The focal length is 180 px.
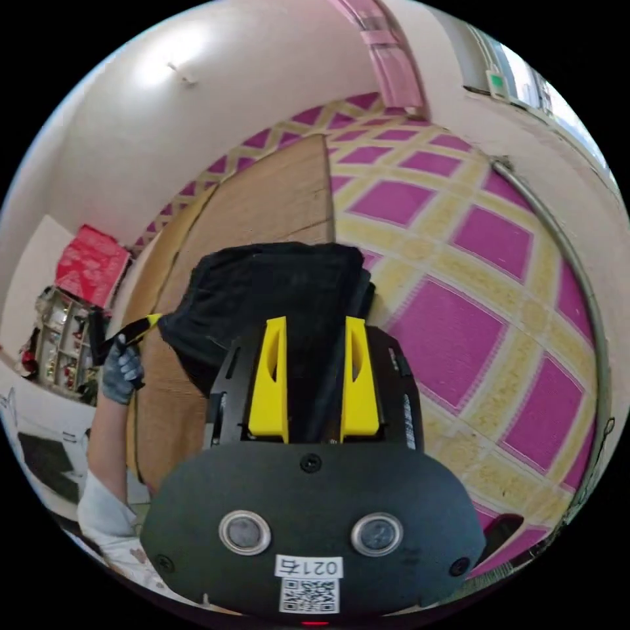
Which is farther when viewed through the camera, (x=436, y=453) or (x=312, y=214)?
(x=312, y=214)

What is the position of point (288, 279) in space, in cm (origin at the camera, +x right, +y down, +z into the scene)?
(-5.1, -7.0, 31.4)

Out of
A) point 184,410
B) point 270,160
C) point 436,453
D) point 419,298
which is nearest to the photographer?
point 436,453

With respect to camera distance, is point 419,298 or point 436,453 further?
point 419,298

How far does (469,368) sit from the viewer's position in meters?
0.24

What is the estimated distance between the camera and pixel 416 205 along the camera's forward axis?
1.295 ft

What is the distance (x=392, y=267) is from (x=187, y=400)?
25.78 inches

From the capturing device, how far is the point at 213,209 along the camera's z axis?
979 mm

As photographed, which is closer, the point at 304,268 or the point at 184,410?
the point at 304,268

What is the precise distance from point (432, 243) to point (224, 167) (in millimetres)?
1817

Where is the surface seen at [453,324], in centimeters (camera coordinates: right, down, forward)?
(23.8, 0.7, 27.3)

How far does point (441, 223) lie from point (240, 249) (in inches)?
18.97

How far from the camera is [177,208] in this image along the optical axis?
57.79 inches

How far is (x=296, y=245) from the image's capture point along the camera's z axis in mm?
341

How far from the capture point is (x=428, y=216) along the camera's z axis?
14.48 inches

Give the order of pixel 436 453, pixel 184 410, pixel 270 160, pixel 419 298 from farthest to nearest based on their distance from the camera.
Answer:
pixel 270 160 → pixel 184 410 → pixel 419 298 → pixel 436 453

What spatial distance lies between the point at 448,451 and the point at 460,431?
36mm

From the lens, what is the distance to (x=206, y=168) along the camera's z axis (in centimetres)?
115.3

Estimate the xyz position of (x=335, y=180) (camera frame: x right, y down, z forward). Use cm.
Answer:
(6.7, -52.1, 57.4)

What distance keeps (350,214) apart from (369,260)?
0.18 meters

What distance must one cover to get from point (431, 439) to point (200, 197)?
84.77 inches

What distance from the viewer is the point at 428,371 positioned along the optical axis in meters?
0.27

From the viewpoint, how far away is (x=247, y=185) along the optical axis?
0.91 m
